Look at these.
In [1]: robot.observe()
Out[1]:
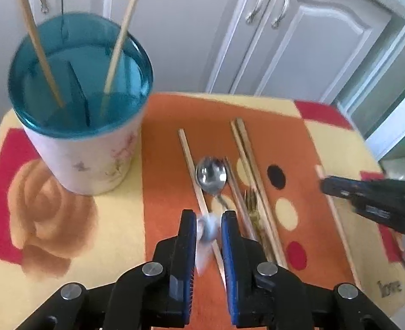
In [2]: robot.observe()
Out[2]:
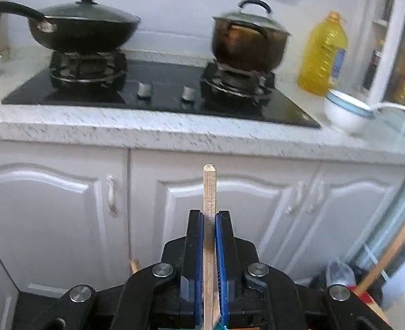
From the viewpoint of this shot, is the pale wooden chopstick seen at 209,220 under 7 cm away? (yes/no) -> no
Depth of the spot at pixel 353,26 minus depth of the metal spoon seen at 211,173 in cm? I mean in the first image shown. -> 30.4 cm
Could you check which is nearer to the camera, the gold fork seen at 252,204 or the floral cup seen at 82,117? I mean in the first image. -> the floral cup
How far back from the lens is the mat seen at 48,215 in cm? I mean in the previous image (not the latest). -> 23.1 cm
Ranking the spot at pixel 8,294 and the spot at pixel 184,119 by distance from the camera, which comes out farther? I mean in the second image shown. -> the spot at pixel 8,294
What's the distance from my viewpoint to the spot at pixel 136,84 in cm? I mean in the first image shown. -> 21.3 cm
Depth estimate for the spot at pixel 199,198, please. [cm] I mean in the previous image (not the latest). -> 28.6 cm
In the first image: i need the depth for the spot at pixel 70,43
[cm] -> 20.6 cm
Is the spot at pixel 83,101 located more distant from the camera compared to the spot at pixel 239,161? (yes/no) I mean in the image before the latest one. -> no
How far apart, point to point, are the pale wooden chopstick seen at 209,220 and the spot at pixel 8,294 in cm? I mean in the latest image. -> 94.9 cm
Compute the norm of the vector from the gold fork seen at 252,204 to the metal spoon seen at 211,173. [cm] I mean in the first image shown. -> 6.2 cm
